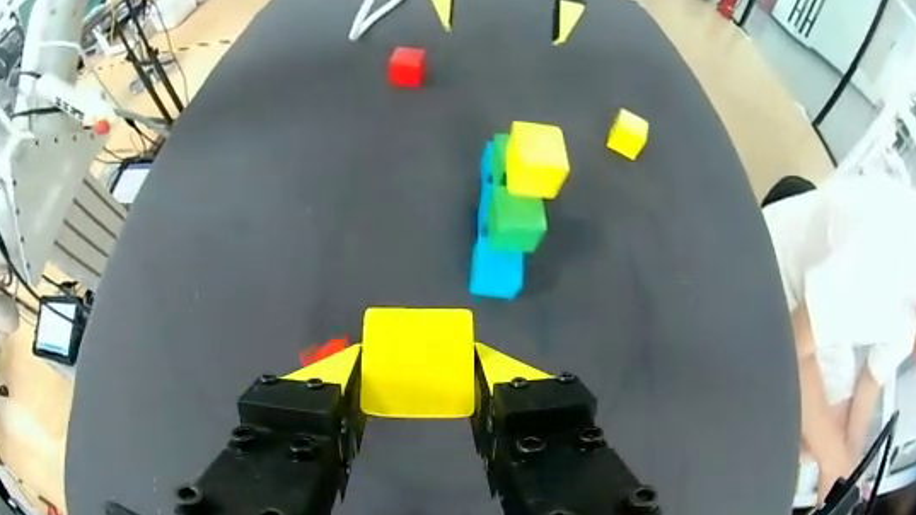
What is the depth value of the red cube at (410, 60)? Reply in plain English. The camera sees the red cube at (410, 60) at a depth of 13.0 inches.
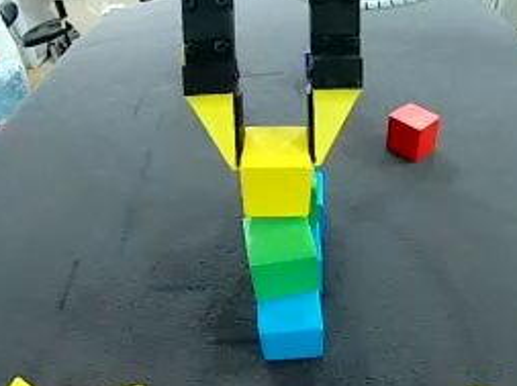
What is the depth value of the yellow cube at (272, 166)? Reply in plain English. The camera sees the yellow cube at (272, 166) at a depth of 7.1 inches.
